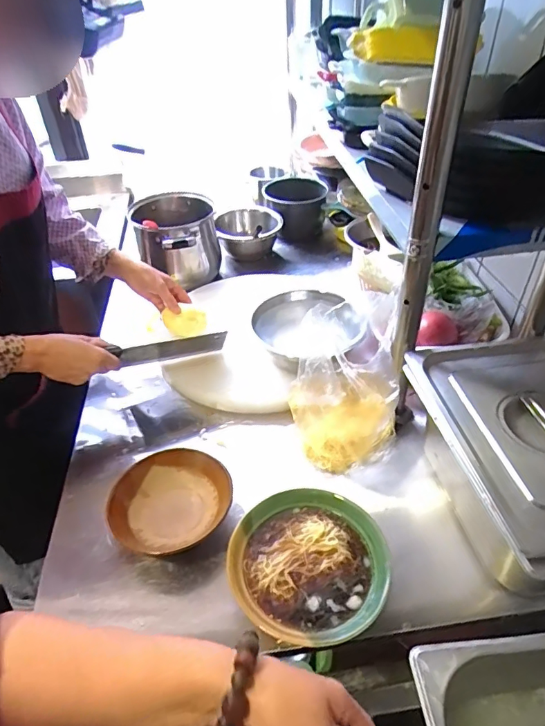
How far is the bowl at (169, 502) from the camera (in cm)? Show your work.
Edges: (107, 501), (232, 501)
True size ≈ 17.6 cm
Size in pixels = 232 - 107 = 125 px
Focal length ≈ 470 px
Distance from the camera = focal length * true size / size in pixels = 470 * 17.6 / 125 = 66.2 cm
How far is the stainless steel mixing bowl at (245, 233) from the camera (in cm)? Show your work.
Edges: (214, 225), (283, 225)
True size ≈ 17.9 cm
Size in pixels = 283 - 214 = 69 px
Distance from the camera = focal length * true size / size in pixels = 470 * 17.9 / 69 = 121.9 cm
